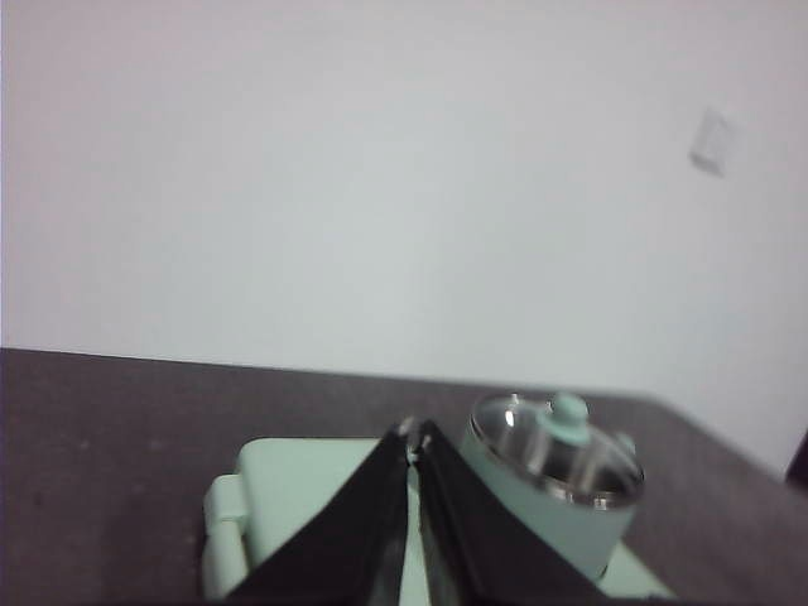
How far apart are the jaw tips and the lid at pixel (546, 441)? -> 406 millimeters.
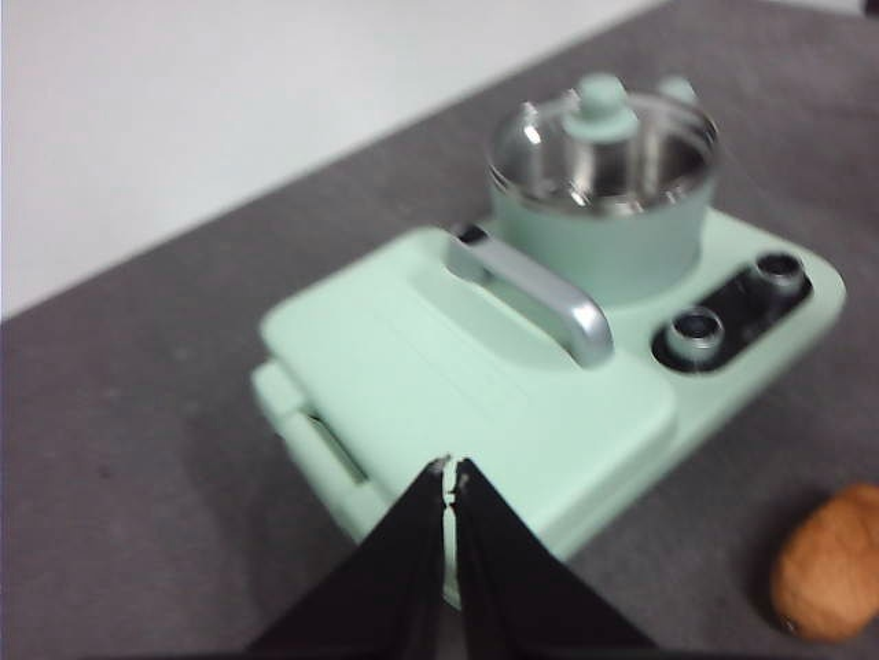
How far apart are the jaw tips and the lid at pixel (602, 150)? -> 361 millimeters.
